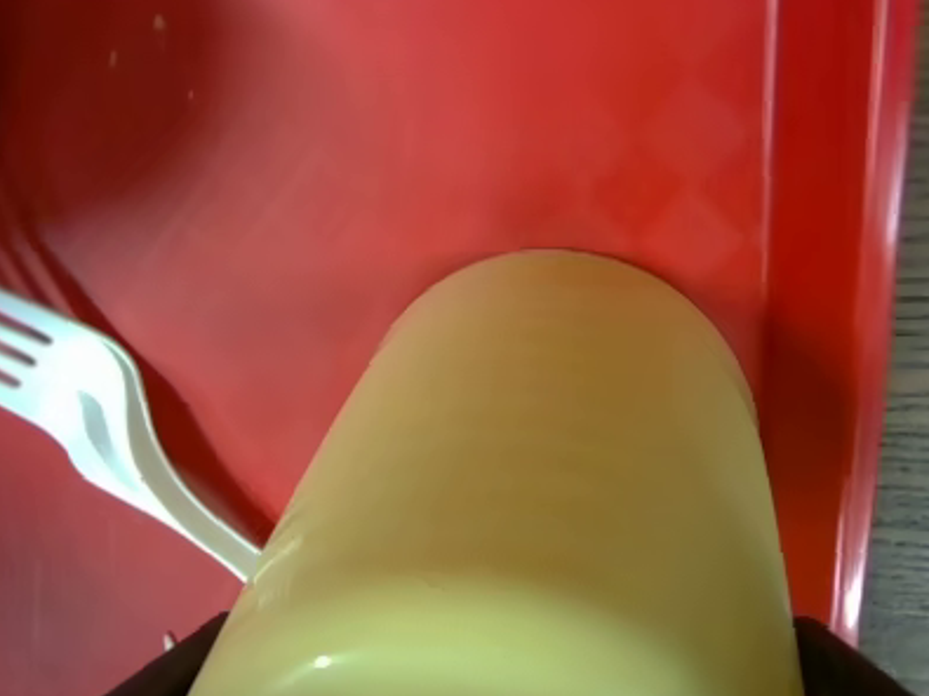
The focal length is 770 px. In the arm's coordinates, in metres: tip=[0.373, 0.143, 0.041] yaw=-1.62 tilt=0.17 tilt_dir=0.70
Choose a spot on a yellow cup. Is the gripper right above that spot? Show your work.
Yellow cup: pixel (520, 516)
Where the gripper would land: (545, 480)
Offset right in the picture: about 0.003 m
Offset up in the picture: about 0.028 m (measured parallel to the ground, though from here the point appears below the landing spot)
Picture right, in the arm's axes = (cos(yaw), sin(yaw)) = (cos(-1.62), sin(-1.62)) = (-0.049, -0.999)
Picture up, in the arm's axes = (-sin(yaw), cos(yaw)) = (0.999, -0.049)
Move = offset right * picture right + offset up * picture up = 0.003 * (-0.049, -0.999) + 0.028 * (0.999, -0.049) = (0.028, -0.004) m
Target = tip + move = (0.373, 0.143) + (0.028, -0.004) = (0.401, 0.139) m
Length of the move = sqrt(0.028^2 + (-0.004)^2) = 0.028 m
Lined up (within 0.02 m)? 0.028 >= 0.02, so no
